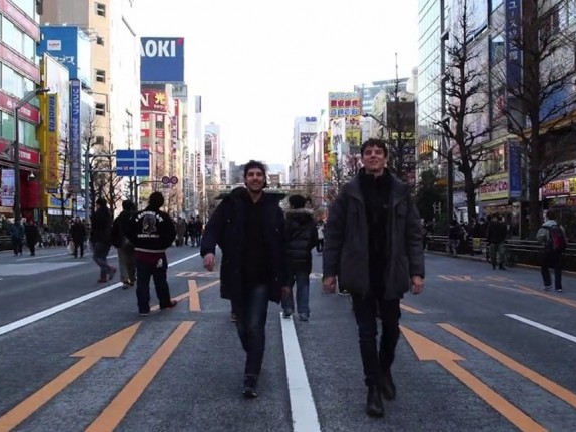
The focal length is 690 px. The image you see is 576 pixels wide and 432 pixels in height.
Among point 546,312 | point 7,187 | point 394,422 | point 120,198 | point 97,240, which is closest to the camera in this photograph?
point 394,422

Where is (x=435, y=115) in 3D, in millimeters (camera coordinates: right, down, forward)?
(13683, -9312, 64886)

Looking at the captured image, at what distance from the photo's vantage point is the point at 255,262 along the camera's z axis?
5.18 metres

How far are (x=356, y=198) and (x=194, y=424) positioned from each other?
1.81m

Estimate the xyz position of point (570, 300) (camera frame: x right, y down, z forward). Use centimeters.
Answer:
(495, 148, 1229)

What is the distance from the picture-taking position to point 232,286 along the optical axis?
17.0 ft

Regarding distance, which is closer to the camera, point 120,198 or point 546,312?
point 546,312

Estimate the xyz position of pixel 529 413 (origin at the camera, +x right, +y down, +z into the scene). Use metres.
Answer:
(1.66, 1.36, 4.81)

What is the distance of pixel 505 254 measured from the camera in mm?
22774

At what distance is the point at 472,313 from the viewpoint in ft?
33.6

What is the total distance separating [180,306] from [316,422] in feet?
21.0

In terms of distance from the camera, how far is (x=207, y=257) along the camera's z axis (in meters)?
5.23

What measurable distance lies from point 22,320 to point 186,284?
230 inches

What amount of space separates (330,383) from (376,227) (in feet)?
5.18

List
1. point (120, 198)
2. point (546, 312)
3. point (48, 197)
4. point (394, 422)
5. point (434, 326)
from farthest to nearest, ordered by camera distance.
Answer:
point (120, 198) → point (48, 197) → point (546, 312) → point (434, 326) → point (394, 422)

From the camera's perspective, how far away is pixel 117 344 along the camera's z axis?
23.9 feet

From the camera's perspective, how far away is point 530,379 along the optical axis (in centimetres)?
588

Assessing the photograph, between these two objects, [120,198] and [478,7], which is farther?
[120,198]

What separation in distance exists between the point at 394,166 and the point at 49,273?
3105cm

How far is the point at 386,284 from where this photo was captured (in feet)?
15.2

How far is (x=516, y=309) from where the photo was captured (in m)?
10.8

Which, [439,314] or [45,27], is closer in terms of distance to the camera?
[439,314]

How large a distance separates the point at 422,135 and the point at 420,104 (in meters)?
5.65
